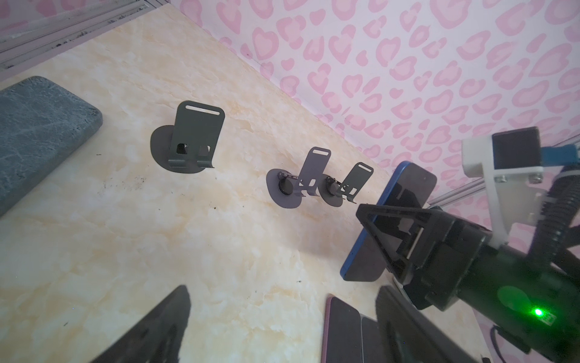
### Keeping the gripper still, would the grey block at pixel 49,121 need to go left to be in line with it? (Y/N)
N

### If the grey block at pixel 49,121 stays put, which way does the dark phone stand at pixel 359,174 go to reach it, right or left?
left

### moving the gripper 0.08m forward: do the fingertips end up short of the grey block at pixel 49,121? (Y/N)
Y

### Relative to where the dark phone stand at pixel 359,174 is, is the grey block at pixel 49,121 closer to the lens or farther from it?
closer

